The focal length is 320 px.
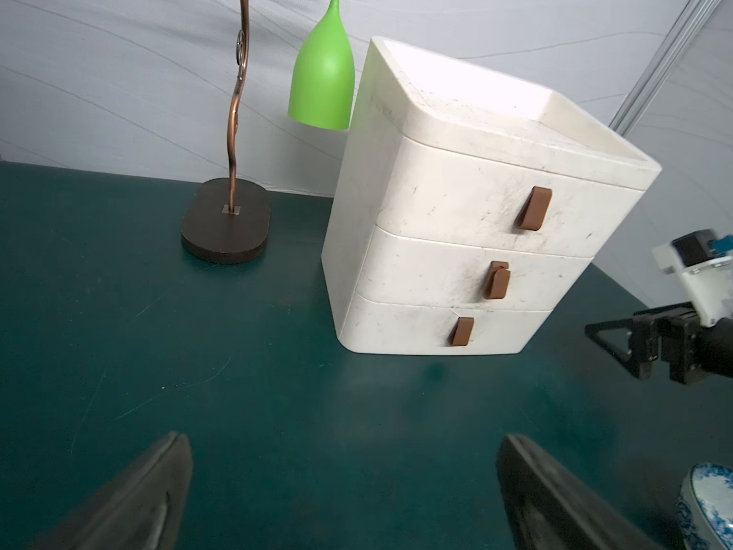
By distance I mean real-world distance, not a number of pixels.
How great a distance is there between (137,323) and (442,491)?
331 mm

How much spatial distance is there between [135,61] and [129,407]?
0.470 metres

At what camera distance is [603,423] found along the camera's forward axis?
403mm

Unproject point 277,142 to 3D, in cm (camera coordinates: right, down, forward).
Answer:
(-16.5, -22.8, 58.3)

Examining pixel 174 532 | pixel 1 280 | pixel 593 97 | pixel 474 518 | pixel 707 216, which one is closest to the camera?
pixel 174 532

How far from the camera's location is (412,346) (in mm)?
387

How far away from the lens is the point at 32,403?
0.241 m

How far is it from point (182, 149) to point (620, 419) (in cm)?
73.9

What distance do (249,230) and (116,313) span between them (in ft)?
0.634

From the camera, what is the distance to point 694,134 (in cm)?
67.0

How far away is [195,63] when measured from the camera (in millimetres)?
480

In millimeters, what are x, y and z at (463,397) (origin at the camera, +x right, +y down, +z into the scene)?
(107, 127, 372)

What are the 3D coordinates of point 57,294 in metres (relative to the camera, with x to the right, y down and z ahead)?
(-0.326, 0.019, 0.318)

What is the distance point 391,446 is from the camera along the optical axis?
0.305 m

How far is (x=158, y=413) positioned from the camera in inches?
10.42

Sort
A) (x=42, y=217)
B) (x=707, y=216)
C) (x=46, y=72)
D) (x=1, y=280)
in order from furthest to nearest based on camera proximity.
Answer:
(x=707, y=216) → (x=46, y=72) → (x=42, y=217) → (x=1, y=280)

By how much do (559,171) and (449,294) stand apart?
0.468 ft

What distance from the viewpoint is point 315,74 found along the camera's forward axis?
0.366 metres

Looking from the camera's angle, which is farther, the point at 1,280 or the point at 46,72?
the point at 46,72

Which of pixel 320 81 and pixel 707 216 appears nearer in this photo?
pixel 320 81

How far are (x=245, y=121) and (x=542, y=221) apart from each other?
487mm

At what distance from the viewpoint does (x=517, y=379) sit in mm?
416

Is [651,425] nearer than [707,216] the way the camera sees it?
Yes
